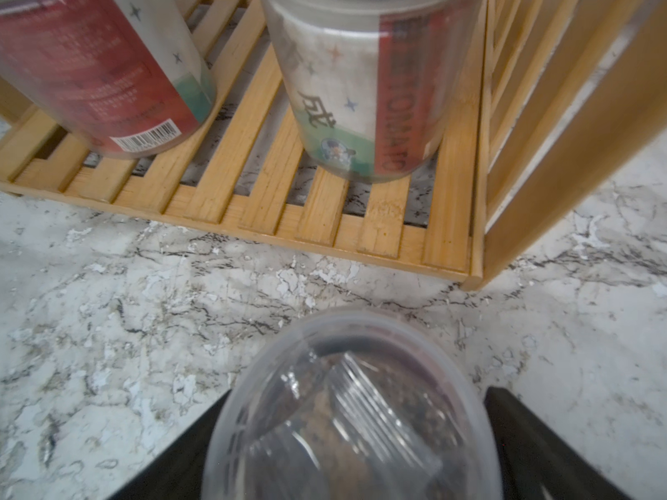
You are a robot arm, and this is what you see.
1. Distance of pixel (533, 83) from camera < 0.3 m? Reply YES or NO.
YES
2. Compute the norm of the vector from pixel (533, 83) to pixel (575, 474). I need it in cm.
Approx. 12.8 cm
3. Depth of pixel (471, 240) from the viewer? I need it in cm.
Approx. 12.9 cm
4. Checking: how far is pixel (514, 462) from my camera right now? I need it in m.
Approx. 0.078 m
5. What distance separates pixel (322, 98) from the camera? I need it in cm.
Approx. 11.1 cm
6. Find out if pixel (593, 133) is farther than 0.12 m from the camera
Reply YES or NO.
NO
